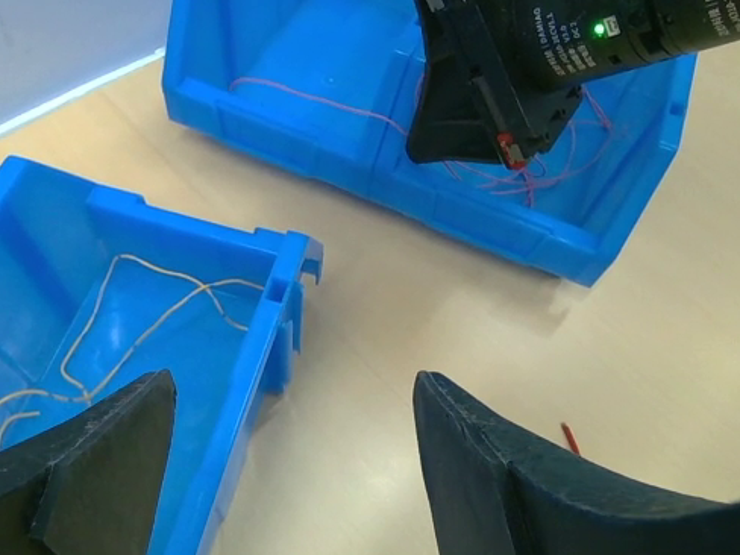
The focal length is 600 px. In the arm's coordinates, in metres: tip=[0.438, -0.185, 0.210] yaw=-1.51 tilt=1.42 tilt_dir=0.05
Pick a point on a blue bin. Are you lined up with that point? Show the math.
Blue bin: at (314, 20)
Going straight down, the gripper lands at: (296, 532)
Error right in the picture ≈ 0.012 m
Error up in the picture ≈ 0.411 m
Picture right, in the arm's axes = (cos(yaw), sin(yaw)) = (cos(-1.51), sin(-1.51)) = (0.061, -0.998)
Picture up, in the arm's axes = (-sin(yaw), cos(yaw)) = (0.998, 0.061)
Move = error right × picture right + error up × picture up = 0.012 × (0.061, -0.998) + 0.411 × (0.998, 0.061) = (0.411, 0.013) m
Goal = tip + move = (0.438, -0.185) + (0.411, 0.013) = (0.849, -0.172) m
Length of the move = √(0.411² + 0.013²) = 0.411 m
Lined up (within 0.02 m)? 0.411 ≥ 0.02, so no
